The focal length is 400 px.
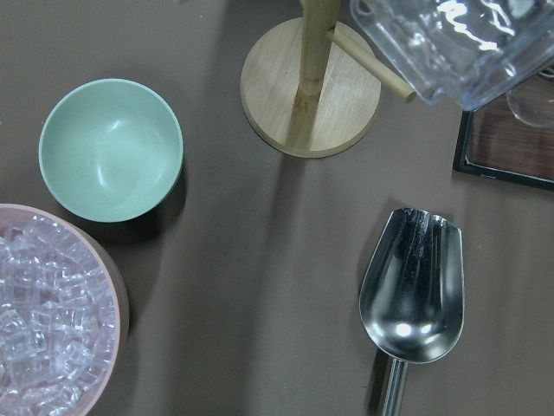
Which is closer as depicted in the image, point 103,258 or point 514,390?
point 103,258

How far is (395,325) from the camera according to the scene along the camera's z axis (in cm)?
38.1

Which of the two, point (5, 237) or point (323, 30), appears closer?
point (323, 30)

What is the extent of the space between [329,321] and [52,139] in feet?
1.060

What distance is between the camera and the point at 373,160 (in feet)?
1.382

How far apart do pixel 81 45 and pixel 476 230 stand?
0.466 meters

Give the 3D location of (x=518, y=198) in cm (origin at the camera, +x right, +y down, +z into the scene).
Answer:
(24.9, -0.8, 41.4)

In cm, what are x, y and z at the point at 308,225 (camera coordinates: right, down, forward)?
(3.2, 2.0, 41.7)

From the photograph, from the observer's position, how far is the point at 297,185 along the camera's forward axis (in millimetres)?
421

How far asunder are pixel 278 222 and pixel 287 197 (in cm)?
2.8

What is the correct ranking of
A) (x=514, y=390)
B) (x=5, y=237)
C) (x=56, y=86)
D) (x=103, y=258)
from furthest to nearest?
(x=56, y=86)
(x=514, y=390)
(x=5, y=237)
(x=103, y=258)

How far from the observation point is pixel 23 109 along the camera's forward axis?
0.433 m

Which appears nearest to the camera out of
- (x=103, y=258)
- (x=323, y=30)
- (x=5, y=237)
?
(x=323, y=30)

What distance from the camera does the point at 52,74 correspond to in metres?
0.436

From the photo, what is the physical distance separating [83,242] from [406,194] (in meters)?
0.308

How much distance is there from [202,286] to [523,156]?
1.172ft

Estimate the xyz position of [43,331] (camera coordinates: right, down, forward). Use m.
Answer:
(-0.213, 0.113, 0.362)

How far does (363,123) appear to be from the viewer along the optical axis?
0.413 meters

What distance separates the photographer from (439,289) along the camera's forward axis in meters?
0.381

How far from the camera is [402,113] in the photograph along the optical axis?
425mm

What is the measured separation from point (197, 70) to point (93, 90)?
10.9 cm

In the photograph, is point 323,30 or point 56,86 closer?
point 323,30

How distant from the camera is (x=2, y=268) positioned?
0.361 meters
